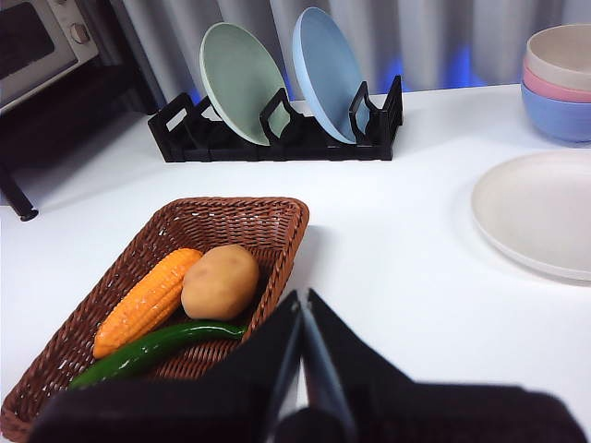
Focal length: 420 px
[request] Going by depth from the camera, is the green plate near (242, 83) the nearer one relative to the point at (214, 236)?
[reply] No.
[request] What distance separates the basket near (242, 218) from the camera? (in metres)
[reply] 0.487 metres.
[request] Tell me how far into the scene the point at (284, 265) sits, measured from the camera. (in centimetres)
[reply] 38.7 centimetres.
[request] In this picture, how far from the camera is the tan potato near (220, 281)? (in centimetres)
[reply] 38.1 centimetres.
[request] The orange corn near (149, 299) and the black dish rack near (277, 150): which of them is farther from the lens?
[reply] The black dish rack.
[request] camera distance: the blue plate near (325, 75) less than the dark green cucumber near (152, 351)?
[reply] No.
